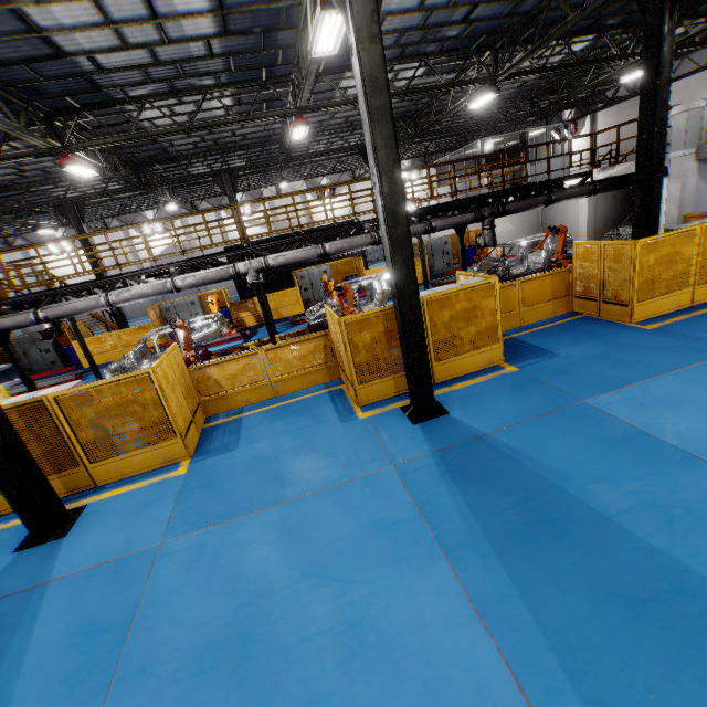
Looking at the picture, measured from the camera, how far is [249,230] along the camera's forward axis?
33656 mm

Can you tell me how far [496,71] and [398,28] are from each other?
4914 mm

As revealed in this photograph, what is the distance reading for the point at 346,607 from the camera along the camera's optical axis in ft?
13.6

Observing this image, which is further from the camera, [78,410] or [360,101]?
[78,410]

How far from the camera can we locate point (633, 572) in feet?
12.6

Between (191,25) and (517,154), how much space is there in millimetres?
33791

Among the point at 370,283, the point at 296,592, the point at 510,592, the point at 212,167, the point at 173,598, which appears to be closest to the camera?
the point at 510,592

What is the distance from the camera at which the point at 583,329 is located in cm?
1012

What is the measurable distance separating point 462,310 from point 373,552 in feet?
19.1

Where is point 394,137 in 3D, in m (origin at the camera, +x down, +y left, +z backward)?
(-3.60, -0.69, -5.89)

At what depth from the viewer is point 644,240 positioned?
360 inches

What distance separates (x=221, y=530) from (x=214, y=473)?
1.74 metres

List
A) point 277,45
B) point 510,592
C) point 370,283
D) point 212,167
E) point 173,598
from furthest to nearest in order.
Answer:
point 212,167, point 370,283, point 277,45, point 173,598, point 510,592

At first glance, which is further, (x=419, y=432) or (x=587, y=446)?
(x=419, y=432)

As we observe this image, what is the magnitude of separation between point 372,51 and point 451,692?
8089mm

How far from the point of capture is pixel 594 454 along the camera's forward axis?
5559 mm

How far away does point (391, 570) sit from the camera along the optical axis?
14.6 feet

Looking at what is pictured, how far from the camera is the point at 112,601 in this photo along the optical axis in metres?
4.87

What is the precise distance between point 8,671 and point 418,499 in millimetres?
5508

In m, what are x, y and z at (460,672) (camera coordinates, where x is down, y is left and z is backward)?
(3.01, -1.01, -3.34)

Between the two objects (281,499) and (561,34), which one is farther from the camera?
(561,34)

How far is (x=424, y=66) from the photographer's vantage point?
13500 millimetres

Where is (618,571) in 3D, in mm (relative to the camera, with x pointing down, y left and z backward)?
(2395, -2905, -3881)
